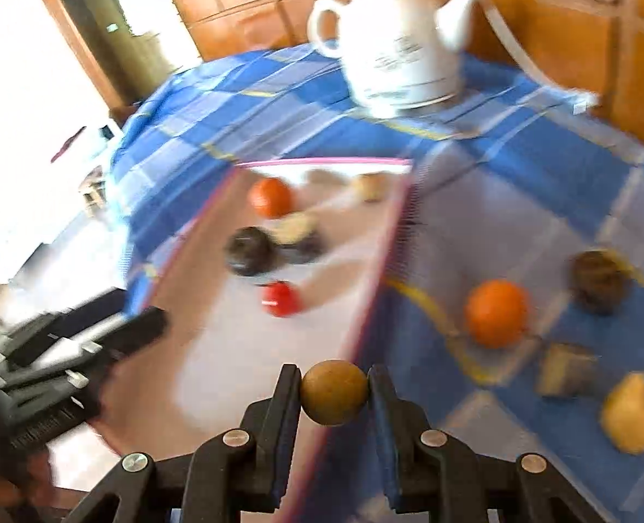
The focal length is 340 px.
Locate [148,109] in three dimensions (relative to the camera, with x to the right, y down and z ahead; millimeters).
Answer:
(-456, -409, 738)

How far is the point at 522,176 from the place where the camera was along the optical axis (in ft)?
0.858

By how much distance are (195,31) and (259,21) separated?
0.605 meters

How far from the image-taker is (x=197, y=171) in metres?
0.432

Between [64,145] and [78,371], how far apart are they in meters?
2.579

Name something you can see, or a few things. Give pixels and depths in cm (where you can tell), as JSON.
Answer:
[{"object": "dark fruit", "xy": [599, 280], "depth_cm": 16.7}, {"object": "small round tan fruit", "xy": [334, 392], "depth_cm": 10.5}, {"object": "yellow wedge", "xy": [631, 414]}]

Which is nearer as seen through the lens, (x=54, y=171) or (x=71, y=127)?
(x=54, y=171)

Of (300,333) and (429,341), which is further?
(300,333)

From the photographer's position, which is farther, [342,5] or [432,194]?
[342,5]

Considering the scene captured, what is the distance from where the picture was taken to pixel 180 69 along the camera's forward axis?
11.446ft

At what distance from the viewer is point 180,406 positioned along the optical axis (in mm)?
221

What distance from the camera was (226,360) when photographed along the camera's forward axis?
0.769ft

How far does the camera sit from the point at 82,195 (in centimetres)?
168.3

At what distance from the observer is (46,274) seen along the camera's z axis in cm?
166.7

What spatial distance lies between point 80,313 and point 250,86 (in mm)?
604

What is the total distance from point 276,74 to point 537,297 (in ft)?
2.163

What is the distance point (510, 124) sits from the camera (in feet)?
1.024

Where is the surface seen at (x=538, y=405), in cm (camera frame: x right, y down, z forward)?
(12.9, 8.4, 15.6)
